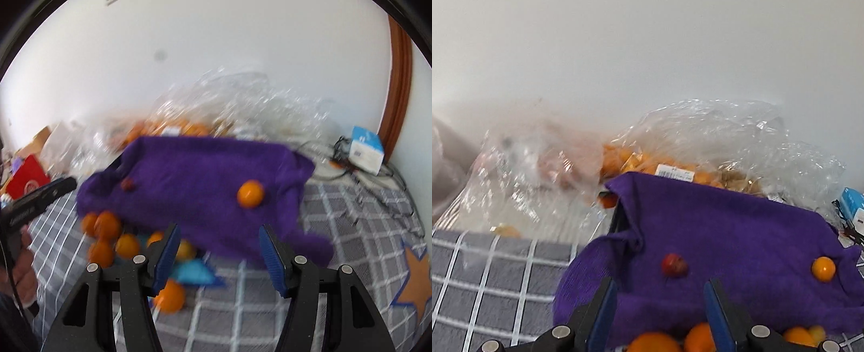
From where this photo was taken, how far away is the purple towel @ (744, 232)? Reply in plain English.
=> That's 31.3 cm.
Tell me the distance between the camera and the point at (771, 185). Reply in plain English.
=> Roughly 38.1 cm from the viewpoint.
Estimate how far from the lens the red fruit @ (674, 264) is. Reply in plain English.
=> About 21.8 cm from the camera.
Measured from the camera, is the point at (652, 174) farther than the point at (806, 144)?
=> No
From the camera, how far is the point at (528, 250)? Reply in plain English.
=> Close to 21.6 cm.
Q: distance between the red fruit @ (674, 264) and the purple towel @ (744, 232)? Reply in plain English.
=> Best guess: 14.4 cm.
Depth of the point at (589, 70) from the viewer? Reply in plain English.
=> Maybe 39.4 cm.
